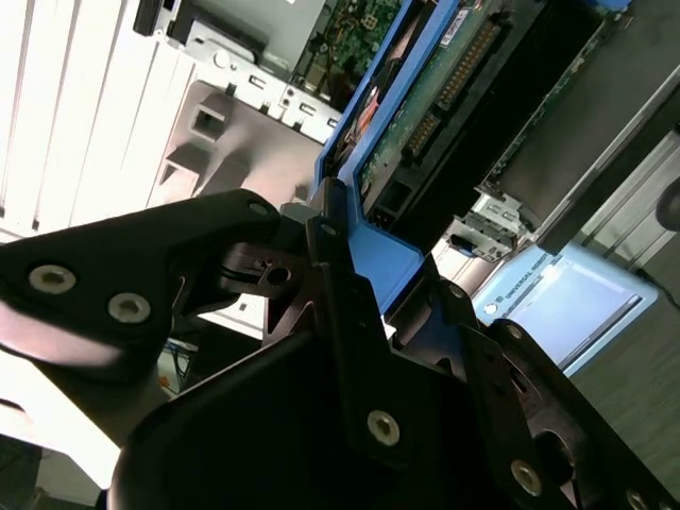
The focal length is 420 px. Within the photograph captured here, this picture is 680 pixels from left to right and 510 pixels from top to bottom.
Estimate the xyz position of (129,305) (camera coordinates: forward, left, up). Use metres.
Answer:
(0.069, 0.035, -0.009)

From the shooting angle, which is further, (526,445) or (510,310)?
(510,310)

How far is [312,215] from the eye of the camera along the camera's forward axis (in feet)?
0.424

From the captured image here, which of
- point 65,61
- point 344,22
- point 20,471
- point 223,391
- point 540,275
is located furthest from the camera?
point 20,471

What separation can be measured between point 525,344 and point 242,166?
0.416 m

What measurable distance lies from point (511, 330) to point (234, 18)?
262 millimetres

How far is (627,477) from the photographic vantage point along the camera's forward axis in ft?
0.280

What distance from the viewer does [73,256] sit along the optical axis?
0.236 feet

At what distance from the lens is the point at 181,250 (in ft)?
0.282

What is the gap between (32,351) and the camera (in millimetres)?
64

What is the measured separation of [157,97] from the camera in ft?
1.472

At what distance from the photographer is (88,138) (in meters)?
0.470

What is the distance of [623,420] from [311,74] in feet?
7.676

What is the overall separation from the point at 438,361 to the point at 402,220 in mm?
50

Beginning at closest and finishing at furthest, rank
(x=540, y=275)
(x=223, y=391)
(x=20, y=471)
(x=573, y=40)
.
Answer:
(x=223, y=391), (x=573, y=40), (x=540, y=275), (x=20, y=471)

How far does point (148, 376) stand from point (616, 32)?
49.7 centimetres

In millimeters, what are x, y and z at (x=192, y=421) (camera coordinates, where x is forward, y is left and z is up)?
(60, 21, -24)

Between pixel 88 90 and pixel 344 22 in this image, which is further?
pixel 88 90

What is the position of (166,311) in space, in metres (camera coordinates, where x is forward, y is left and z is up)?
(0.071, 0.029, -0.010)

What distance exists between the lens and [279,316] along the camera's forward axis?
4.37 inches

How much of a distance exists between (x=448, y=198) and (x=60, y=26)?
18.42 inches

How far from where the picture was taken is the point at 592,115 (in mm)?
361
